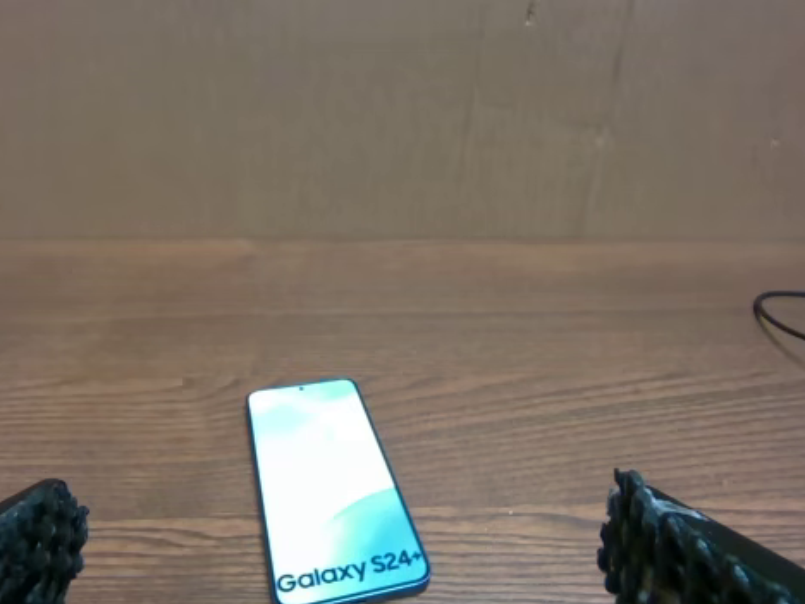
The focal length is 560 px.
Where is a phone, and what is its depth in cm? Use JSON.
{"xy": [341, 541], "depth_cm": 27.7}
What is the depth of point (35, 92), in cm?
53.9
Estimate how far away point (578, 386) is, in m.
0.405
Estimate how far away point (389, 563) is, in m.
0.265
